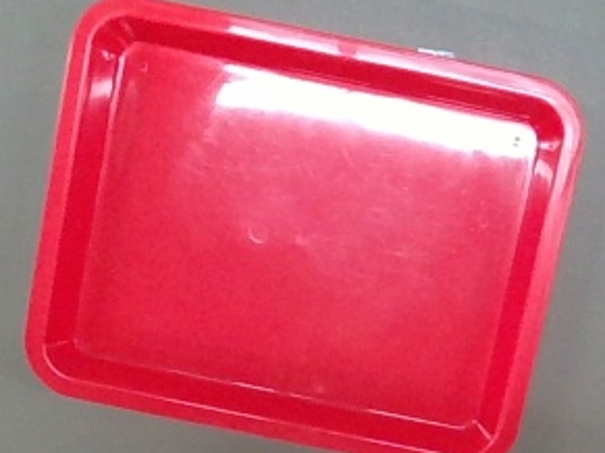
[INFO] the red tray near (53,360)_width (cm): 32.8
